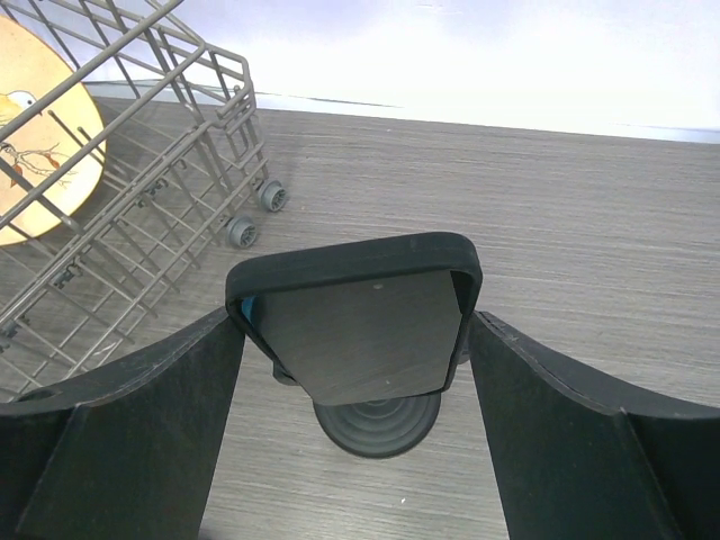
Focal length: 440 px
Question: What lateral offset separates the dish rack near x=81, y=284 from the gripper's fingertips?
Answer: Left by 28.4 cm

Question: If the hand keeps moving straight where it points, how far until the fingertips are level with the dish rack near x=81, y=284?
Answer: 19.1 cm

